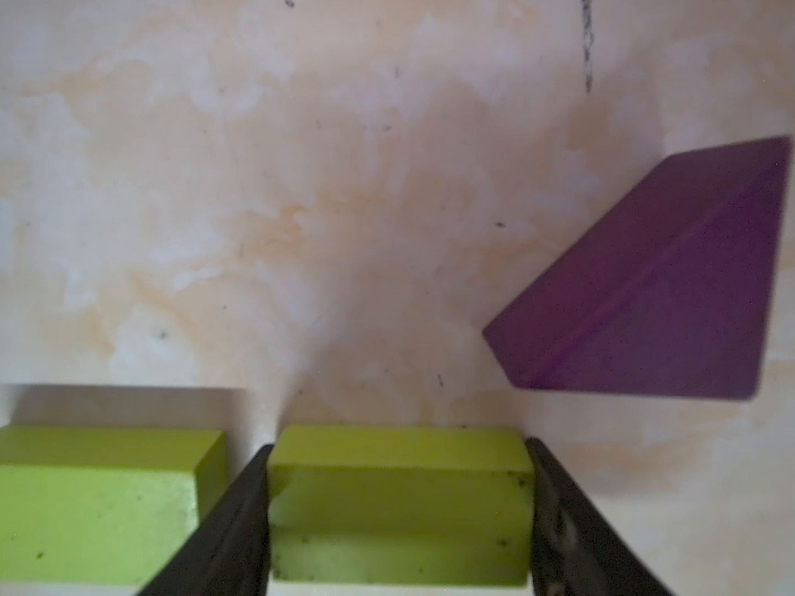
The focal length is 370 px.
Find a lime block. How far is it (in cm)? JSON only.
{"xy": [400, 513], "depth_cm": 8.2}
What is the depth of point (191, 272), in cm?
9.2
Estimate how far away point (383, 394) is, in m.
0.10
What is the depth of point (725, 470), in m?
0.09
